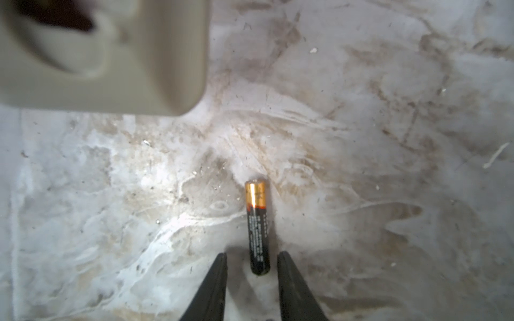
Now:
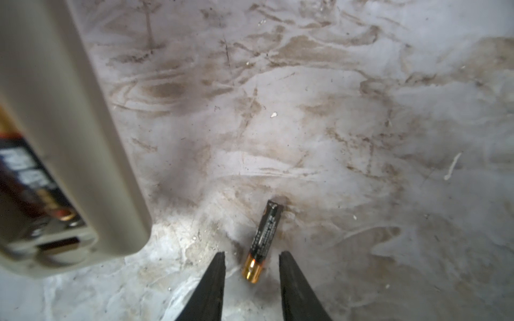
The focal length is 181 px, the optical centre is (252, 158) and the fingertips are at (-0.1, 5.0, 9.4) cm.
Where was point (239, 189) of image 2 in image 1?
[256, 129]
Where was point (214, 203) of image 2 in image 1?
[224, 139]
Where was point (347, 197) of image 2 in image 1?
[374, 164]
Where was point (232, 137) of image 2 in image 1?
[259, 66]
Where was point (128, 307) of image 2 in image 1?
[108, 232]
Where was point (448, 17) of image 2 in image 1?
out of view
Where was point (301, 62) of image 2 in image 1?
out of view
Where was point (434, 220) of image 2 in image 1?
[459, 208]
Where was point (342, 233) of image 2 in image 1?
[360, 202]
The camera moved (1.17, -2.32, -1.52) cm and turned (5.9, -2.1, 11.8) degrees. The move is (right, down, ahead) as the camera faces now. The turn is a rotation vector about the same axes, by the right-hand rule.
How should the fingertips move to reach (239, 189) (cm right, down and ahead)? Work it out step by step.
Match in image 1: (256, 129)
Lens distortion: small
Without the rotation = (256, 129) rotated by (-5.9, 2.1, -11.8) degrees = (258, 147)
Shift in y = 147 - 189 = -42 px
Pixels from centre = 147 - 158 = -11 px
Depth = (focal length * move down - pixels from centre * move ahead) / shift = (181 * (-2.32) - (-11) * (-1.52)) / (-42) = (-419.92 - 16.72) / (-42) = -436.64 / (-42) = 10.4 cm
Right of the camera = (x - centre x) * depth / focal length = (239 - 252) * 10.4 / 181 = -0.7 cm
Down from the camera = (y - centre y) * depth / focal length = (189 - 158) * 10.4 / 181 = 1.8 cm
From the fingertips = (right, down, depth) - fingertips = (-0.7, 1.8, 10.4) - (-0.1, 5.0, 9.4) = (-0.6, -3.2, 1.0) cm
Would the fingertips close on that exact spot? no
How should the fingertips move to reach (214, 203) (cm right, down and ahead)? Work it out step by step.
Match in image 1: (224, 139)
Lens distortion: small, but non-square pixels can throw off triangulation
Estimated depth ≈ 11.3 cm
Right of the camera ≈ -2.4 cm
Down from the camera ≈ 2.6 cm
From the fingertips = (right, down, depth) - fingertips = (-2.4, 2.6, 11.3) - (-0.1, 5.0, 9.4) = (-2.3, -2.4, 1.9) cm
Would the fingertips close on that exact spot? no
